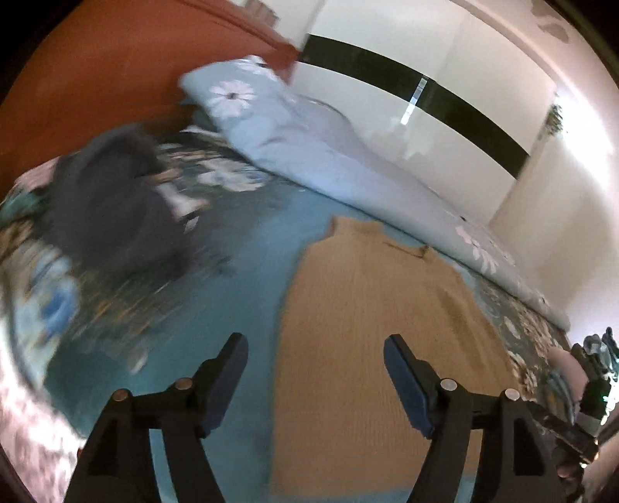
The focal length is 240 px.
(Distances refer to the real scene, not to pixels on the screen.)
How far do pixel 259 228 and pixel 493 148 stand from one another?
6.751 ft

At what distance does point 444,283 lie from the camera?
48.2cm

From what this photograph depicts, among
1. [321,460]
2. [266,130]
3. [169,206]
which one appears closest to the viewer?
[321,460]

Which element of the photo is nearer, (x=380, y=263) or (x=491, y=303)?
(x=380, y=263)

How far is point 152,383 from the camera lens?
0.524ft

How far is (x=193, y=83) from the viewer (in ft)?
1.631

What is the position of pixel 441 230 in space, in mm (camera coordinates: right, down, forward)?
(402, -128, 663)

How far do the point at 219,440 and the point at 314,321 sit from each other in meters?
0.180

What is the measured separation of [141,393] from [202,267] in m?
0.183

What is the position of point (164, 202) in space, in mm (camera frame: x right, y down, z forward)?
(-211, -98, 281)

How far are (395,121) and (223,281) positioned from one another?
6.076 feet

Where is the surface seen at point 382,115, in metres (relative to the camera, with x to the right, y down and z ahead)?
(0.542, -1.216, 1.502)

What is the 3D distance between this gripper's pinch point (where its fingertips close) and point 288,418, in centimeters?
12.1

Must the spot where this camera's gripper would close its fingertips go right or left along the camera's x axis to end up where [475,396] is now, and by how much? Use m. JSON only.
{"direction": "right", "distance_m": 0.061}

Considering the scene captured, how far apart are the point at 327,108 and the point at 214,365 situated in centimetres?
148.1

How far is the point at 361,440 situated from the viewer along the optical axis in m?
0.187

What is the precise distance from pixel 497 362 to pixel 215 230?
1.867ft

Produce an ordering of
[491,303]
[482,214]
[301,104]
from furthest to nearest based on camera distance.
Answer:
[482,214] → [301,104] → [491,303]

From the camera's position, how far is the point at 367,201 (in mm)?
645

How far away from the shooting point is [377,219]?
657 mm

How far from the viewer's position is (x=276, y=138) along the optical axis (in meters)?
0.660

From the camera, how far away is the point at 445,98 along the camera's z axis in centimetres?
126.8

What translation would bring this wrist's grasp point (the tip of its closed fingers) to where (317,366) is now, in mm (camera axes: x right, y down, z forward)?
(5, 70, 117)

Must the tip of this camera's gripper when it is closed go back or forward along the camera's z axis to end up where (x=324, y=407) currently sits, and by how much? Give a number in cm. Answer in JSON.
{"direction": "forward", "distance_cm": 8.2}

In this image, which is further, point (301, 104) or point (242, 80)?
point (301, 104)

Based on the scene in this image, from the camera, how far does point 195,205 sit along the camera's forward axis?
395 millimetres

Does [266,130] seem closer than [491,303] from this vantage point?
No
